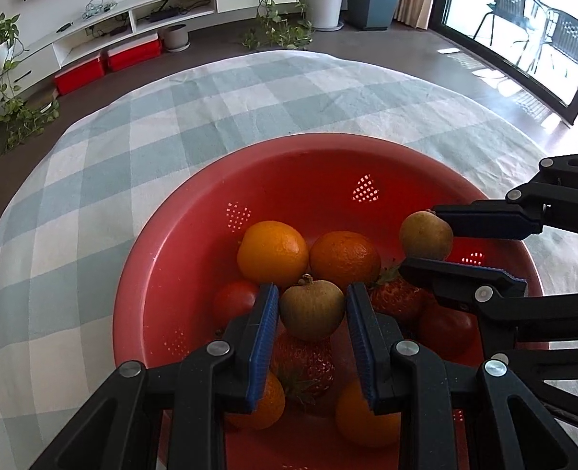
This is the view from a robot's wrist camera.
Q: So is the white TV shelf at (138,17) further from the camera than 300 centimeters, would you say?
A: Nope
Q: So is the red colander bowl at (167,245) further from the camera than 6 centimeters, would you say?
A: Yep
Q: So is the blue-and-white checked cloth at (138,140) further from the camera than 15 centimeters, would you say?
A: Yep
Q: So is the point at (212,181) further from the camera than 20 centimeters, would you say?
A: Nope
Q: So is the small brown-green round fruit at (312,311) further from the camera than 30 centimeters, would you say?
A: Nope
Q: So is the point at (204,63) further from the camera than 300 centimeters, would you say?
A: Nope
